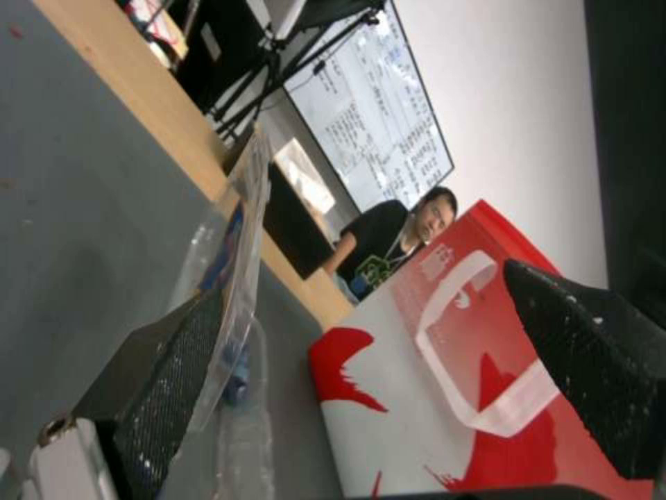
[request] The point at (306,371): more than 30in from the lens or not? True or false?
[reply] False.
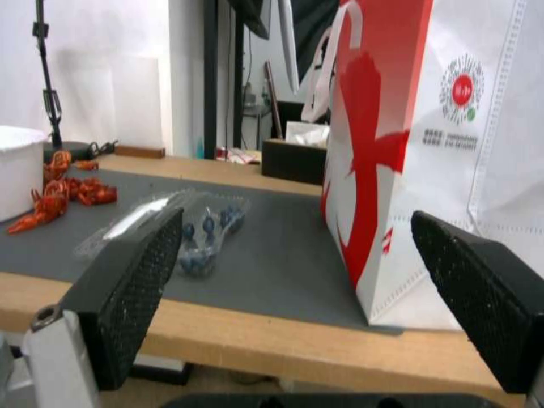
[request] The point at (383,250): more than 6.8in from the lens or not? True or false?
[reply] True.
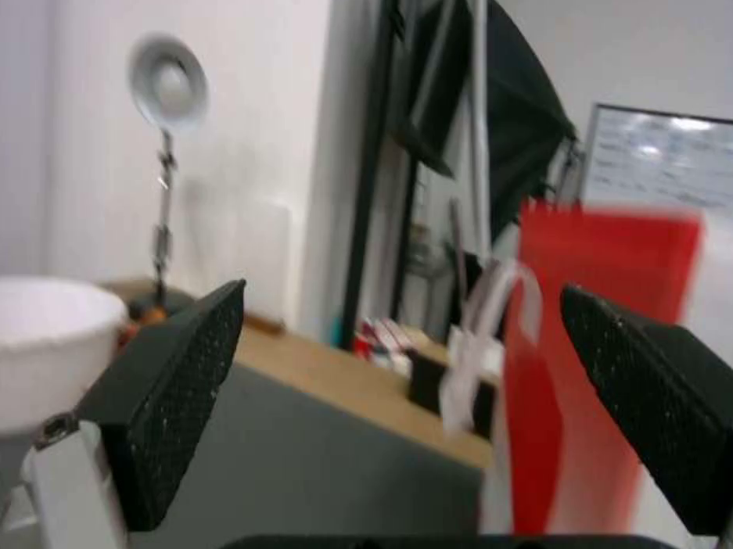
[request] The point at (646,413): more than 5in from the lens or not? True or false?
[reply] False.
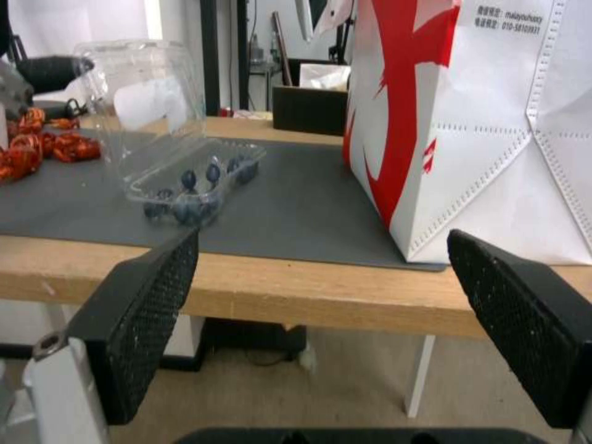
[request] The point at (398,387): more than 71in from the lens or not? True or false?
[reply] False.
